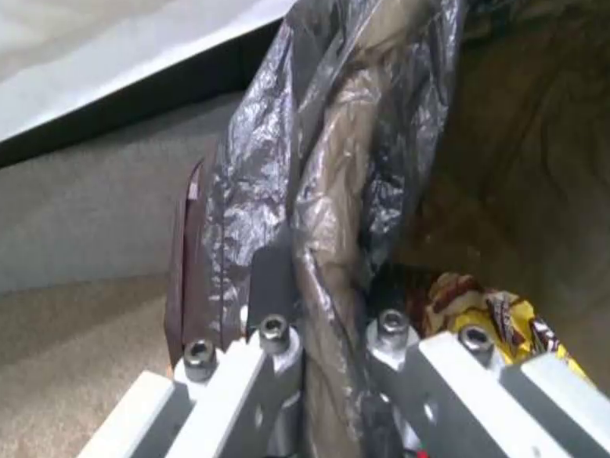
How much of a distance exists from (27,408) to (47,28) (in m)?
0.345

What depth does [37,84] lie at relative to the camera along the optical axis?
272 millimetres

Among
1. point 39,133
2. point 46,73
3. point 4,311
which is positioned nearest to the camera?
point 46,73

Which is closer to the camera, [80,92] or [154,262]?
[80,92]

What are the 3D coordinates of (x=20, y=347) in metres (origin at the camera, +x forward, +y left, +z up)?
(0.462, 0.366, -0.115)

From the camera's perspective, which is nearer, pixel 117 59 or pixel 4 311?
pixel 117 59

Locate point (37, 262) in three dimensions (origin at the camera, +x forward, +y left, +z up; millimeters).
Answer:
(478, 356, -33)

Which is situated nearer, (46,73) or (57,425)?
(46,73)

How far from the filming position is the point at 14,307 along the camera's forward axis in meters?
0.489

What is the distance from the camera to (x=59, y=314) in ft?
1.614

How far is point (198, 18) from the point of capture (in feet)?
0.967

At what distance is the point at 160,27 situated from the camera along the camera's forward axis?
0.947ft

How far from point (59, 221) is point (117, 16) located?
0.853 ft

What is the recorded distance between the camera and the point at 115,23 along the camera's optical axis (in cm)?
27.4

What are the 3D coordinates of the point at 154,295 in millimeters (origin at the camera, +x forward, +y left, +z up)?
(509, 207, -68)

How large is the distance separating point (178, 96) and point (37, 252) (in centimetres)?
26.7

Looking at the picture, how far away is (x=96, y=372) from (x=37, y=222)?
15.5 cm

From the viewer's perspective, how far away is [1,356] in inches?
17.79

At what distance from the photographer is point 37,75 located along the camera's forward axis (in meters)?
0.270

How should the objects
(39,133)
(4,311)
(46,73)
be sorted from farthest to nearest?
(4,311), (39,133), (46,73)

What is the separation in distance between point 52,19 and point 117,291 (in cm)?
32.8

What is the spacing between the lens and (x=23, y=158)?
0.372 metres

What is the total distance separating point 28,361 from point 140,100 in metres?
0.303
